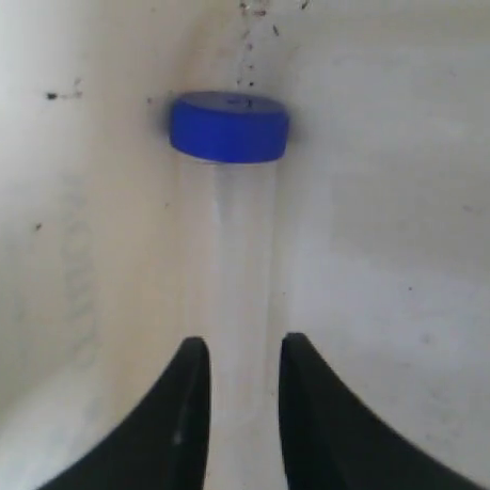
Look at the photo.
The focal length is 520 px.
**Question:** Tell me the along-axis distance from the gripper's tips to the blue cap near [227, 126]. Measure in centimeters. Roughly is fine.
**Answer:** 4

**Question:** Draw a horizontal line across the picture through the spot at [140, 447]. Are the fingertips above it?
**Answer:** yes

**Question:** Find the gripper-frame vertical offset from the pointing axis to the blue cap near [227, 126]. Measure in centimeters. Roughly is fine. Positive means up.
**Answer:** 5

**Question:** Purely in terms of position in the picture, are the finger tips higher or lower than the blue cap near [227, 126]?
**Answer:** lower

